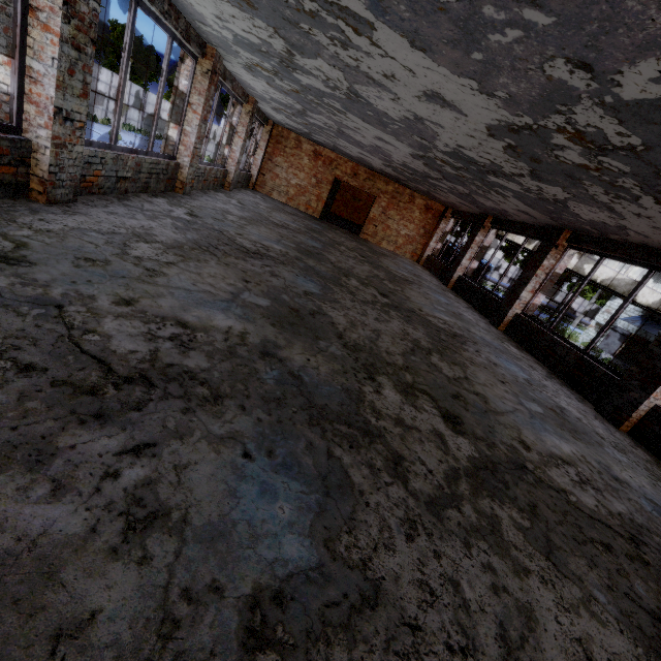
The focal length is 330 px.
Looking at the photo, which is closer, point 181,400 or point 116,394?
point 116,394

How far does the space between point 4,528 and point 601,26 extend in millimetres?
4173

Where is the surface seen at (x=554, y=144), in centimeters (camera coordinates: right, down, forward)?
(281, -234, 415)

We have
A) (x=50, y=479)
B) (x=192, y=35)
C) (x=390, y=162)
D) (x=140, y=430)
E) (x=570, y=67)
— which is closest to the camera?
(x=50, y=479)

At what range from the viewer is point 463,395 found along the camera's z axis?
14.4 feet

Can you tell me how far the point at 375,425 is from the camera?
296cm

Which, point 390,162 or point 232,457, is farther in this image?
point 390,162

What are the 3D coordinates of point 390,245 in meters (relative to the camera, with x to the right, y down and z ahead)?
(3.37, -4.75, 18.44)

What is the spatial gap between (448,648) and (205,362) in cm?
235

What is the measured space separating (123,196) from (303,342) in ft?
16.0

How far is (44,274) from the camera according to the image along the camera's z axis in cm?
291

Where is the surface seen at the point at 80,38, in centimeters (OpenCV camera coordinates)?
(-290, -338, 383)

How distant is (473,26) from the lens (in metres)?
2.70

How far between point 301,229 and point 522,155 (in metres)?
7.57

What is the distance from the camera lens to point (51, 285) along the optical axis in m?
2.80

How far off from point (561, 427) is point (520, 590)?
3.61 meters

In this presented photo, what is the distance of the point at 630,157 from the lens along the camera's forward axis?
3609mm

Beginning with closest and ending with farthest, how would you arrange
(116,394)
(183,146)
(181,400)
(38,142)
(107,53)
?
1. (116,394)
2. (181,400)
3. (38,142)
4. (183,146)
5. (107,53)

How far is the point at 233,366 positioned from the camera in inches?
113

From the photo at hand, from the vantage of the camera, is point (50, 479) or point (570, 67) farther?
point (570, 67)

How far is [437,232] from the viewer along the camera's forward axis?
57.8ft

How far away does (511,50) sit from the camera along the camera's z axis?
2768mm

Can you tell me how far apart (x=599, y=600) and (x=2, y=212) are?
6.36 metres
